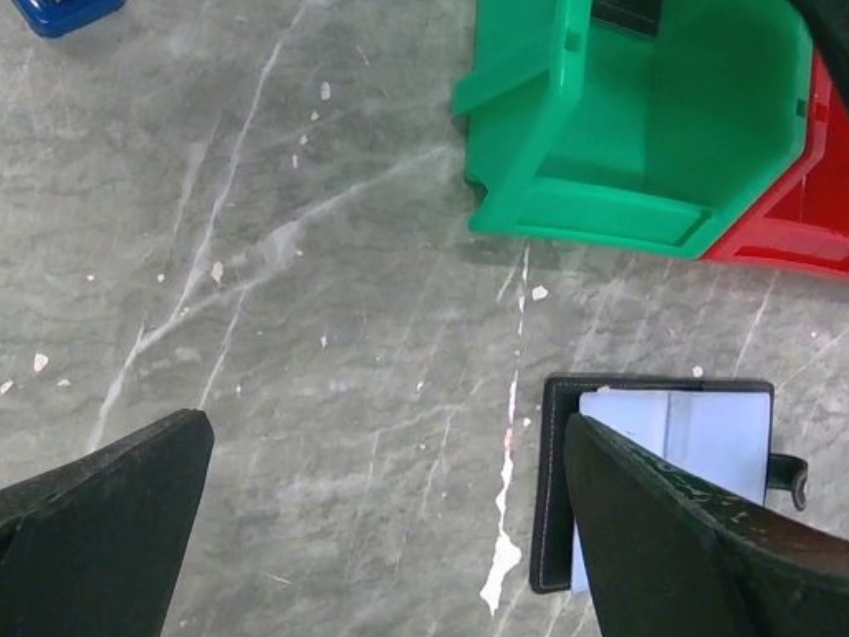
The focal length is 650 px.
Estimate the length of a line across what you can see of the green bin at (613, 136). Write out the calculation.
True size ~ 13.8 cm
Edges: (458, 82), (805, 110)
Apparent size = sqrt((805 - 458)**2 + (110 - 82)**2) = 348 px
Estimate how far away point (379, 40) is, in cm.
26.1
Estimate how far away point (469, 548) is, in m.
0.296
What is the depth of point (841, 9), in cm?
16.4
